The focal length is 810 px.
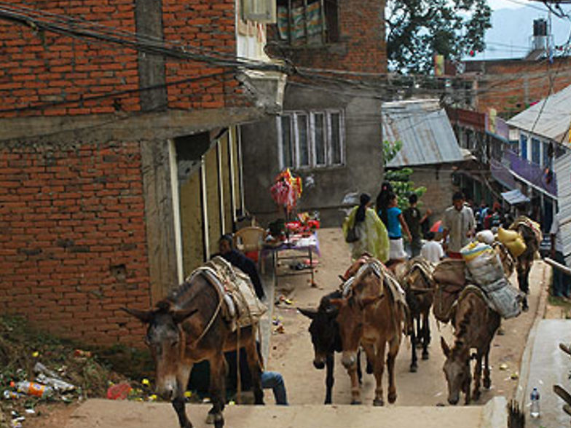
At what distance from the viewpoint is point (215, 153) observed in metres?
15.3

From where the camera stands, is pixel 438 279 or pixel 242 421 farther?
pixel 438 279

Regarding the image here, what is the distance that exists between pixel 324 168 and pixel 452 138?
43.6 ft

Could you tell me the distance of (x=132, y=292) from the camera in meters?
10.2

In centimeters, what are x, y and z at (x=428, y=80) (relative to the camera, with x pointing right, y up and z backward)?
(426, 398, -2387)

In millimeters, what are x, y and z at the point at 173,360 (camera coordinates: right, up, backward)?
(-999, -1313, -7276)

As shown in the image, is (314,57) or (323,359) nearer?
(323,359)

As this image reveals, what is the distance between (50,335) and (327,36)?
12312 millimetres

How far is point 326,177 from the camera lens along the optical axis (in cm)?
2070

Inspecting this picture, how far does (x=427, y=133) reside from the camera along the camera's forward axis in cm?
3245

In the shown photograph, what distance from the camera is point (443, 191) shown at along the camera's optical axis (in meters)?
32.2

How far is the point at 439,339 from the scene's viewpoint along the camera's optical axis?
13458mm

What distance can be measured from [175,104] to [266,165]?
33.6ft

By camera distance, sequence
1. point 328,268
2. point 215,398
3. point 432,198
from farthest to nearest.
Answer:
point 432,198 > point 328,268 > point 215,398

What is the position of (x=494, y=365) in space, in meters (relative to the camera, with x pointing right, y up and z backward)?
(3.13, -2.26, -12.01)

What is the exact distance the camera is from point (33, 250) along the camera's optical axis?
10224 millimetres

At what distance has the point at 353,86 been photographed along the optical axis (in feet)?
62.9

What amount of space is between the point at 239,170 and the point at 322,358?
34.5 feet

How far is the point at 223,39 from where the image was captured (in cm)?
998

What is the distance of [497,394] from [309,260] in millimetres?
7215

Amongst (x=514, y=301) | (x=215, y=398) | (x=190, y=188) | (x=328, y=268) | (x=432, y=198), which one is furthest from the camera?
(x=432, y=198)

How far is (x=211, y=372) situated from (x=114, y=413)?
1.27 metres

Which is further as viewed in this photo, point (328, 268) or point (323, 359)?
point (328, 268)
